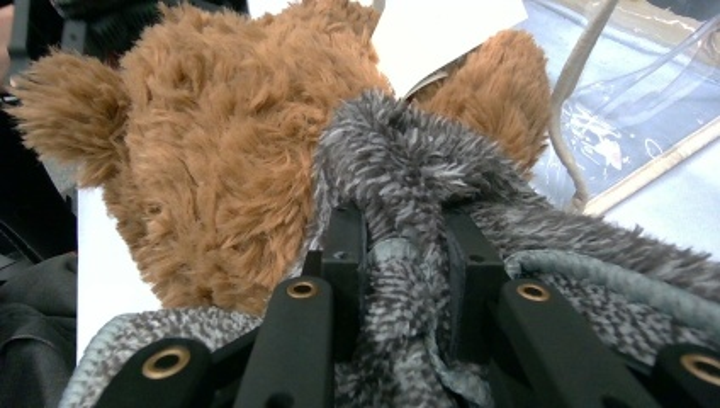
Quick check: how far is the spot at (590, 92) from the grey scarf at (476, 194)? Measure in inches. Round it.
10 in

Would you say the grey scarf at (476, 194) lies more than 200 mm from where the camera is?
No

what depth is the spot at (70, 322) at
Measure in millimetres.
344 mm

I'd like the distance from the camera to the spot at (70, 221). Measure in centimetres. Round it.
52 cm

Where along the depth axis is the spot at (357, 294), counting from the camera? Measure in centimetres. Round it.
7 cm

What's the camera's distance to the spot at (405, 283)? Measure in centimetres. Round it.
8 cm

